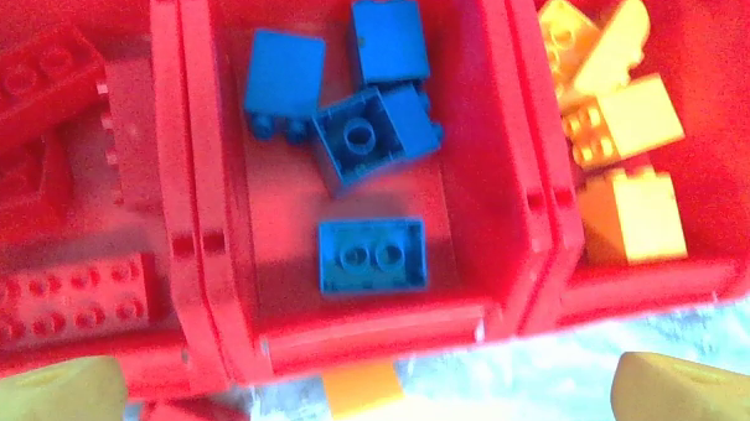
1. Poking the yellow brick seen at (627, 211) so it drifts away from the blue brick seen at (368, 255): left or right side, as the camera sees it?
left
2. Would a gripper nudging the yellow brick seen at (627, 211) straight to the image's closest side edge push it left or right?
right
